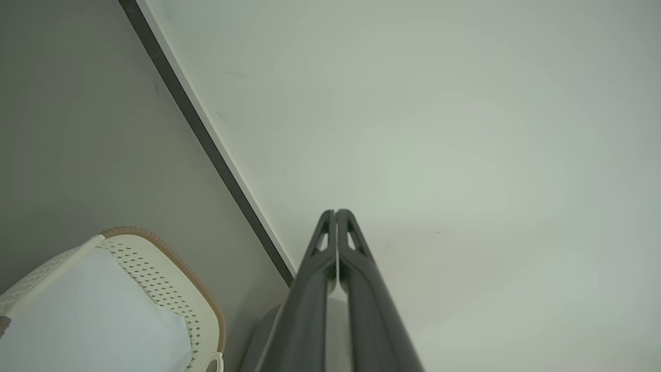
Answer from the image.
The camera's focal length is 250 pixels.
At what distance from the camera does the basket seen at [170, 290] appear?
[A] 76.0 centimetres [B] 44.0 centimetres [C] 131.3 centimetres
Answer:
[B] 44.0 centimetres
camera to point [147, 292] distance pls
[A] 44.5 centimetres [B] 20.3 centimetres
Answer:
[A] 44.5 centimetres
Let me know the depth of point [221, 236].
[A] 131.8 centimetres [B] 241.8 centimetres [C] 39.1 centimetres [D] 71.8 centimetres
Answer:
[D] 71.8 centimetres
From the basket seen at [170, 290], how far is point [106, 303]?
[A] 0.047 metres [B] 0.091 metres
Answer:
[B] 0.091 metres
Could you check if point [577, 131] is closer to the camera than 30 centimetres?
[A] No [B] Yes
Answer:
[A] No
